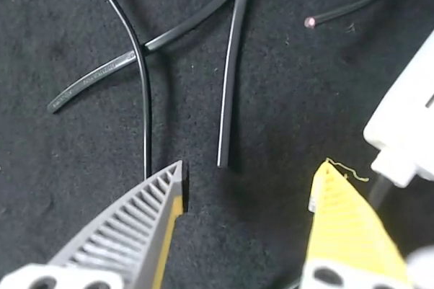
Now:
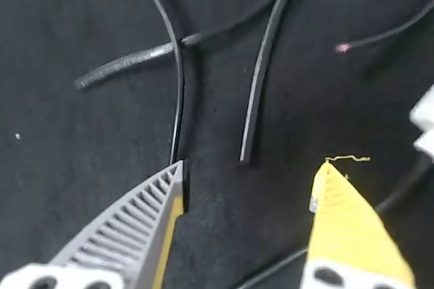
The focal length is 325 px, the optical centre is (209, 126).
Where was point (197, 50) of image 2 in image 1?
[163, 55]
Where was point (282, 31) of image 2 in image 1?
[249, 22]
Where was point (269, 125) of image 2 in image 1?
[247, 125]
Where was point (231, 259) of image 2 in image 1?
[223, 278]
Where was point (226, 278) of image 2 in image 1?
out of view
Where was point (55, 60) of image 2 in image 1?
[26, 85]
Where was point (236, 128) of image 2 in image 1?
[212, 133]
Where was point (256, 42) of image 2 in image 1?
[223, 38]
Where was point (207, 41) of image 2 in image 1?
[173, 44]
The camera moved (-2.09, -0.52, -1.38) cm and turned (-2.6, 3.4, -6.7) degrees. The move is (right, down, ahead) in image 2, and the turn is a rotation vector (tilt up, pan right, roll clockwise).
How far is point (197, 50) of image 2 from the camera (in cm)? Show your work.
Same point in image 1: (163, 55)
Lens distortion: small
With the camera's turn undone = (163, 55) rotated by (2.6, -3.4, 6.7) degrees = (152, 32)
Parallax in x = 152 - 197 = -45 px
Pixels from centre = 152 - 209 = -57 px
Depth = (focal length * move right - pixels from centre * move ahead) / parallax = (325 * (-2.09) - (-57) * (-1.38)) / (-45) = (-679.25 - 78.66) / (-45) = -757.91 / (-45) = 16.8 cm
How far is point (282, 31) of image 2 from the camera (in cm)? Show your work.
Same point in image 1: (249, 22)
Lens distortion: small
With the camera's turn undone = (249, 22) rotated by (2.6, -3.4, 6.7) degrees = (243, 11)
Parallax in x = 243 - 282 = -39 px
Pixels from centre = 243 - 209 = 34 px
Depth = (focal length * move right - pixels from centre * move ahead) / parallax = (325 * (-2.09) - 34 * (-1.38)) / (-39) = (-679.25 - (-46.92)) / (-39) = -632.33 / (-39) = 16.2 cm
